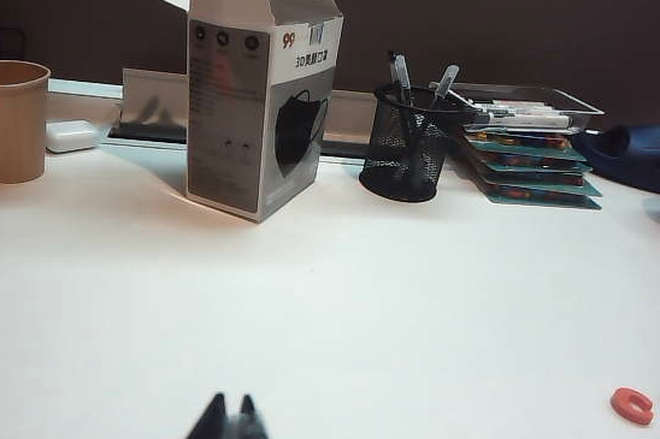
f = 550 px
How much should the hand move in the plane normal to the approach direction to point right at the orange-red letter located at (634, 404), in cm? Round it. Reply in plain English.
To center the orange-red letter located at (634, 404) on the tool axis, the gripper moves 22cm right and 20cm down.
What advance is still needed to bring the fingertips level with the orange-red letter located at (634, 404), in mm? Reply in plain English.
Along the gripper's pointing direction, the orange-red letter located at (634, 404) lies ahead of the fingertips by 172mm.
